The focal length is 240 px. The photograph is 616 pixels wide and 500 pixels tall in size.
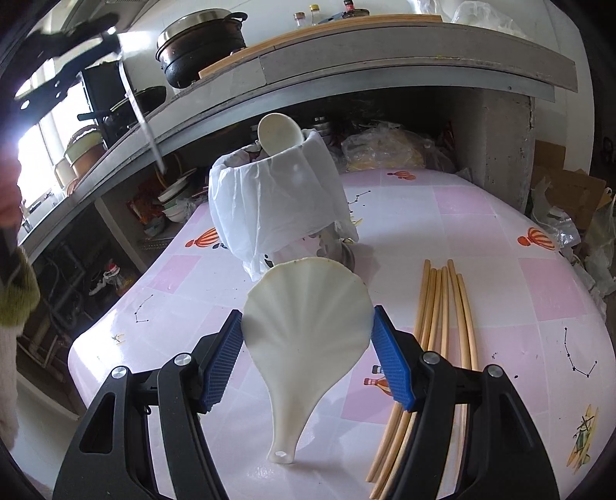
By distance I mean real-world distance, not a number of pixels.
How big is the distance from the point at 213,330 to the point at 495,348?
1.028 feet

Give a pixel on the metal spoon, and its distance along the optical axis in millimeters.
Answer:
[144,126], 415 millimeters

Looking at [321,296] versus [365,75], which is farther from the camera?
[365,75]

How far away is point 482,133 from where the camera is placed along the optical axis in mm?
314

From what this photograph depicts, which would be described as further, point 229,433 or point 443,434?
point 229,433

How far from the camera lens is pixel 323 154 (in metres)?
0.19

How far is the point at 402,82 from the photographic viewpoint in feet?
0.98

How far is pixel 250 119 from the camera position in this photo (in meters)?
0.80

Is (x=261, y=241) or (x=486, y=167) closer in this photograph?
(x=261, y=241)

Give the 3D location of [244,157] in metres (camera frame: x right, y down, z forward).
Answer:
(-0.067, -0.108, 0.242)

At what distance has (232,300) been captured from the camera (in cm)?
30.1

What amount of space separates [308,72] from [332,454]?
47.1 cm

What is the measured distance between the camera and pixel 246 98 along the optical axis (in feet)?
1.12

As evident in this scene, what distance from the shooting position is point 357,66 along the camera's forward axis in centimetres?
26.8

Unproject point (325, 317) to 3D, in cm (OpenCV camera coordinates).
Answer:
(1.0, 3.1, 11.4)

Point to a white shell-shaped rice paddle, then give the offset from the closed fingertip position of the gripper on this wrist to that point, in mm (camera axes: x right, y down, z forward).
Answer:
(304, 331), offset (-2, 2, -15)

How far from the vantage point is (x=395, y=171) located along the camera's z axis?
1.493 ft

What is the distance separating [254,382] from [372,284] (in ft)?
0.55

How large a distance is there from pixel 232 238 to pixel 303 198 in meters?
0.08
